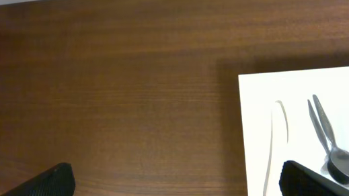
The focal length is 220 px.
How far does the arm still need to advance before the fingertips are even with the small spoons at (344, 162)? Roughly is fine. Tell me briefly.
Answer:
18cm in the pointing direction.
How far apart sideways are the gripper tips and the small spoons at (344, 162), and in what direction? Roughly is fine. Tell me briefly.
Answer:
My estimate is 25cm right.
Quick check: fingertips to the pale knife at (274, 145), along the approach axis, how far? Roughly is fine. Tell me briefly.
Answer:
About 22cm.
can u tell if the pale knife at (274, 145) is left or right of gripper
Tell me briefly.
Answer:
Looks like right.
